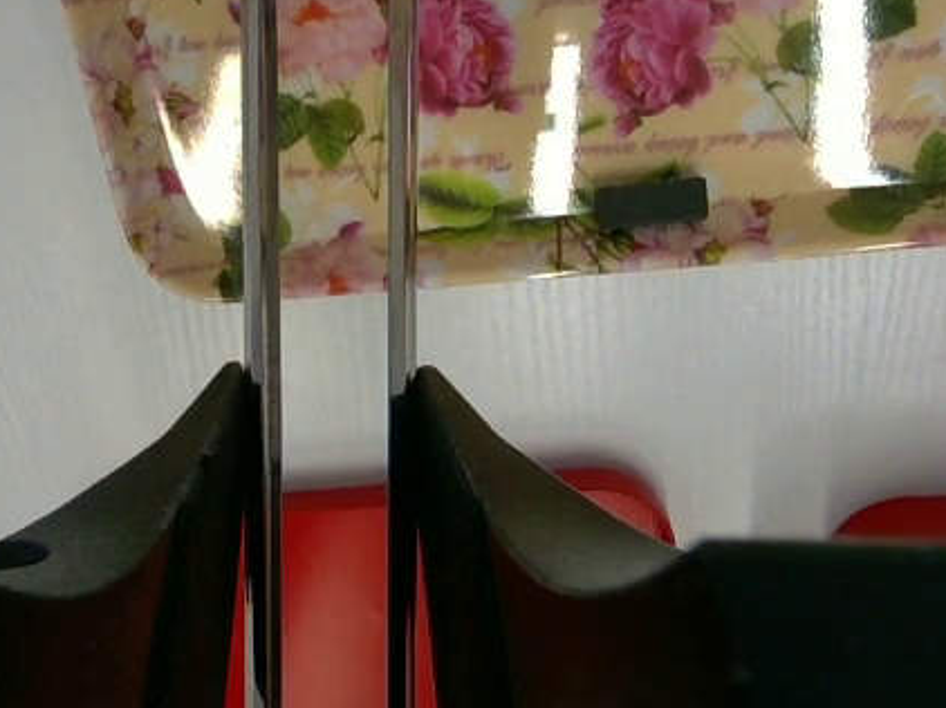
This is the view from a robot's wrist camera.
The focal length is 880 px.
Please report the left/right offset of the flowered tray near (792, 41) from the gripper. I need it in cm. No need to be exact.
11 centimetres to the right

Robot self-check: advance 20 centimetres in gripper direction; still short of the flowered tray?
no

